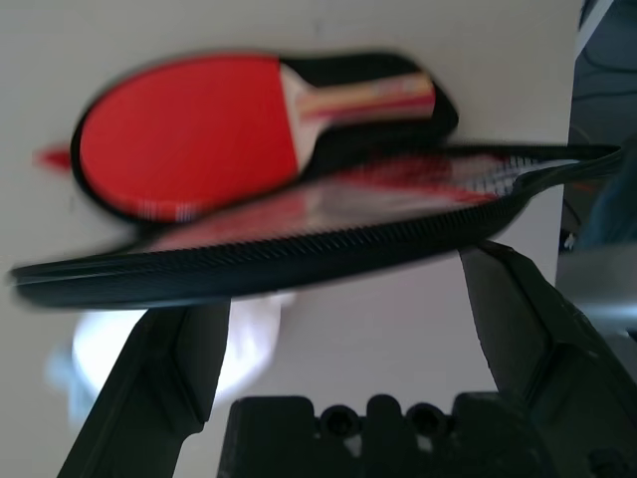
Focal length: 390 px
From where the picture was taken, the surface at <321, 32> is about 378 millimetres away.
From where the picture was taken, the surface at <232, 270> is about 83 millimetres away.
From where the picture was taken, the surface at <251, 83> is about 319 millimetres away.
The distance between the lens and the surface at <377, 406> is 63 millimetres.
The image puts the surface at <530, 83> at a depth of 345 millimetres.
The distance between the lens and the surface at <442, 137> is 297 millimetres.
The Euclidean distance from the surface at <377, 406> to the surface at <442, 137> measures 269 millimetres.
